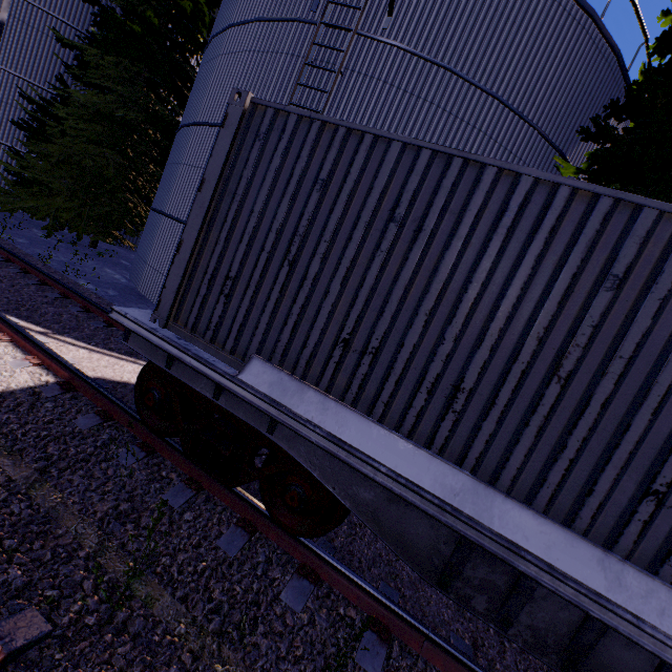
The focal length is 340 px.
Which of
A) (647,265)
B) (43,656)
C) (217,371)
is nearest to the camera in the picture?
(43,656)

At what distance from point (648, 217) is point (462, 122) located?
8.05 metres

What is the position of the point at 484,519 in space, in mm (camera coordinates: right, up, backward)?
(1121, -1382, -2535)

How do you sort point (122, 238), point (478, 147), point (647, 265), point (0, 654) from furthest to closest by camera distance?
1. point (122, 238)
2. point (478, 147)
3. point (647, 265)
4. point (0, 654)

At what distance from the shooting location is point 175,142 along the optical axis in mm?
12477

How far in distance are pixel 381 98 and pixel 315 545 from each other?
987cm

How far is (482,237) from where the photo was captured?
2.76 metres

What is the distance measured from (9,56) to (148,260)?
1369cm

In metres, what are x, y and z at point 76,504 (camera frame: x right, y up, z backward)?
(-2.40, -1.56, -3.10)

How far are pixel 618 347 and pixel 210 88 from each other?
13074mm

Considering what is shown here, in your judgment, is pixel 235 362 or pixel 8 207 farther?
pixel 8 207

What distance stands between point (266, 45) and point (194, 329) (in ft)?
33.0

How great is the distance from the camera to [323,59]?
29.0ft

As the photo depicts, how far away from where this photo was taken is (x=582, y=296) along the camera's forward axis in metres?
2.52

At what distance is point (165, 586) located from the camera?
2.75m

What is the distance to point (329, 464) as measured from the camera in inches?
120

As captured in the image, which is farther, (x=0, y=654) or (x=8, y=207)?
(x=8, y=207)

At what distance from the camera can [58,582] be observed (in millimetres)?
2436

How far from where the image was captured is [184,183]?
35.8 feet

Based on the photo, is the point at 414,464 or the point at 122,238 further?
the point at 122,238

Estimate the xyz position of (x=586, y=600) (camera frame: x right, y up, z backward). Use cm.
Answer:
(171, -180, -229)

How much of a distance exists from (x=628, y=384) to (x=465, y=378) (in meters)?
1.10

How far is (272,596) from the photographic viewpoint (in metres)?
2.96
